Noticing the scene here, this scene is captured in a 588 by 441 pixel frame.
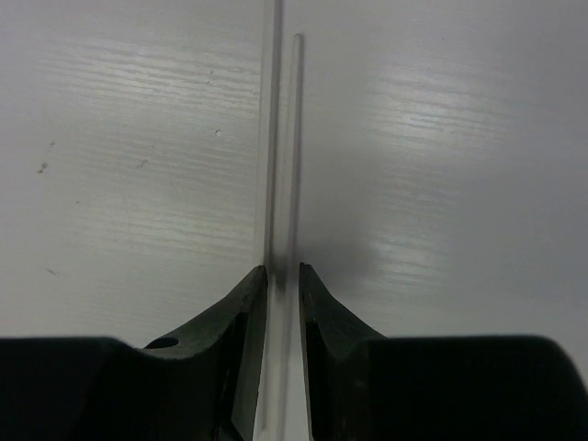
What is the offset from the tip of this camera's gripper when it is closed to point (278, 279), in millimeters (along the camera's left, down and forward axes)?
(3, 7, 16)

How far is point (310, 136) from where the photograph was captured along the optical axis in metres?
0.14

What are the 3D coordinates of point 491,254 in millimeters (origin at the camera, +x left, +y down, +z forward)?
(-81, 13, 148)

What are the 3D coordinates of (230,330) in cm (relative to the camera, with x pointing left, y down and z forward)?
(1.5, 2.4, 8.1)

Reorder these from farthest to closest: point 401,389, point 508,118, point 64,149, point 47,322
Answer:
point 47,322, point 64,149, point 508,118, point 401,389

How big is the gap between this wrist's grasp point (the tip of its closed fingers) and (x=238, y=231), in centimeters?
2.7

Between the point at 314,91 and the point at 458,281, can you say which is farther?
the point at 458,281

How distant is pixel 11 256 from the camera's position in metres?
0.18

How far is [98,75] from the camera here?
14.1 cm

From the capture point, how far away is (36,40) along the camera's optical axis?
13.9 centimetres

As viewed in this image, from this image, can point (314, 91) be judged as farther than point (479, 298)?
No

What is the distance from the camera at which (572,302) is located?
0.498 ft

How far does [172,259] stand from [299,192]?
6.9 centimetres

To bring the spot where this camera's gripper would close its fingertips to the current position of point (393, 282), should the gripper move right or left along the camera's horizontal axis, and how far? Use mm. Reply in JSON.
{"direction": "right", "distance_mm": 48}

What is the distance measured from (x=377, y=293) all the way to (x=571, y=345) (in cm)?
9.0

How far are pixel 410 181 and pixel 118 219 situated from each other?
0.421 feet

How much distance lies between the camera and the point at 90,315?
188mm

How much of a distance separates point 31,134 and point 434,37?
165mm

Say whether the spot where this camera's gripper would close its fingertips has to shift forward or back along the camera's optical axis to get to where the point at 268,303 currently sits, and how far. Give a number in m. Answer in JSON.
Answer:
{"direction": "forward", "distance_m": 0.022}

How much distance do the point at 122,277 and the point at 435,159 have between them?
0.15m

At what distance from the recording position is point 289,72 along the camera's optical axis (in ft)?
0.43

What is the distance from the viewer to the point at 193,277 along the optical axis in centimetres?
17.1

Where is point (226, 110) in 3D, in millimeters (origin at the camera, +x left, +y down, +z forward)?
(27, -43, 140)

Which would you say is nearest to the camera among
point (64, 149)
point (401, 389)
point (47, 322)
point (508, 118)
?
point (401, 389)

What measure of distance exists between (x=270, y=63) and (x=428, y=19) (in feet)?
0.18

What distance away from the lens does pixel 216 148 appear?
0.479ft
